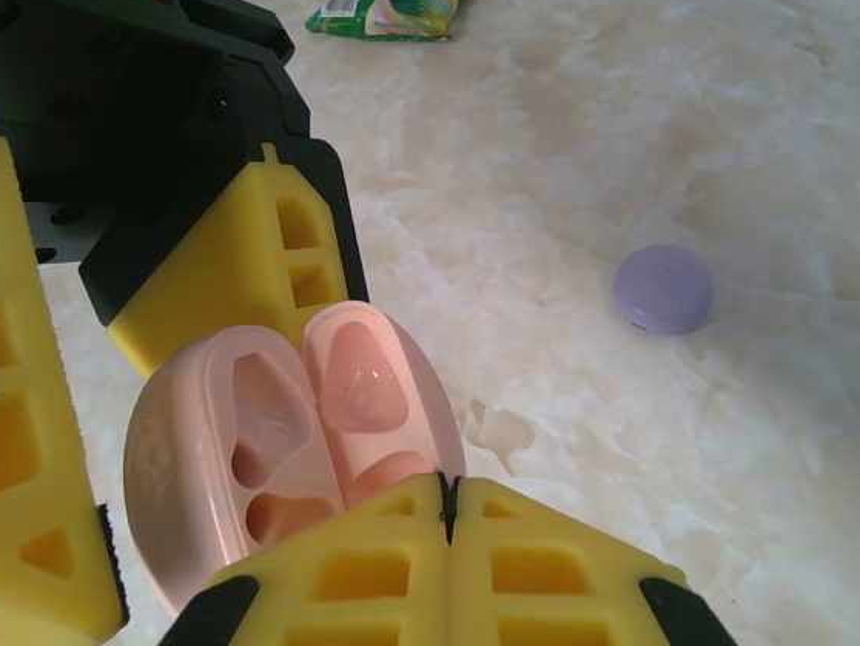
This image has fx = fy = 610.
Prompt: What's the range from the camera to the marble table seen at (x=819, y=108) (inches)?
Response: roughly 14.1 inches

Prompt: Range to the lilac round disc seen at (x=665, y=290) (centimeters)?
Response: roughly 30.6 centimeters

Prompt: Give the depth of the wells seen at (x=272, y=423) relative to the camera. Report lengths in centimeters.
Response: roughly 9.5 centimeters

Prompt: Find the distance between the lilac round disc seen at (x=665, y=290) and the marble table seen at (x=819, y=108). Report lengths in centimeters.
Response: roughly 16.4 centimeters

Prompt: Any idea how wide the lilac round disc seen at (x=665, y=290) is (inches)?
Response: roughly 1.9 inches

